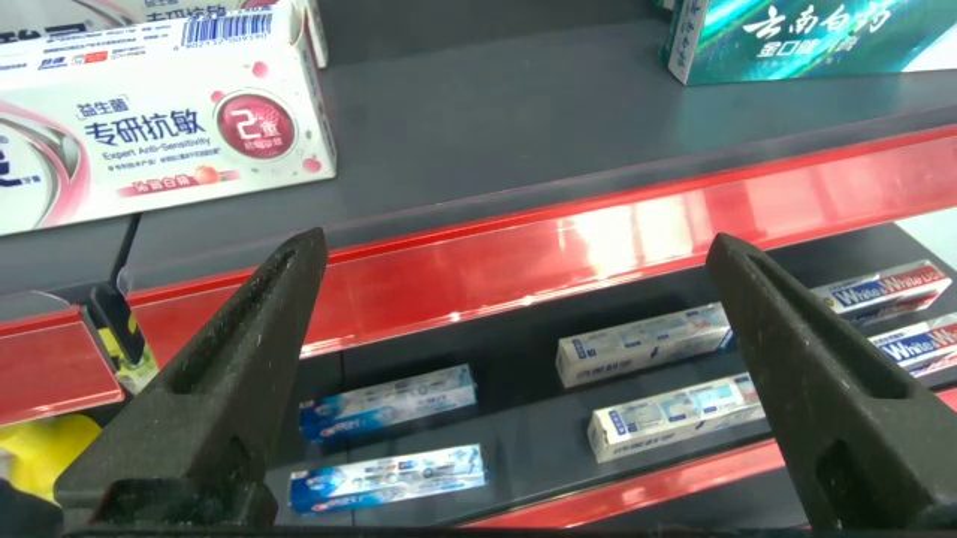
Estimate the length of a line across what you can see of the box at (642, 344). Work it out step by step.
True span ≈ 6.0 cm
Opposite edges: (637, 321), (648, 366)
Span in the image = √((648 - 637)² + (366 - 321)²) = 46 px
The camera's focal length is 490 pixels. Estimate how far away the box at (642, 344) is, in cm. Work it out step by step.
Distance = focal length × true span / span in the image = 490 × 6.0 / 46 = 63.9 cm
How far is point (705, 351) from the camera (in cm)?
64.4
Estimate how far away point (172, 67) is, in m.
0.172
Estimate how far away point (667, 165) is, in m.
0.215
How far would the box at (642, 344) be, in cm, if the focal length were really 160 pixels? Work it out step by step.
Distance = focal length × true span / span in the image = 160 × 6.0 / 46 = 20.9 cm
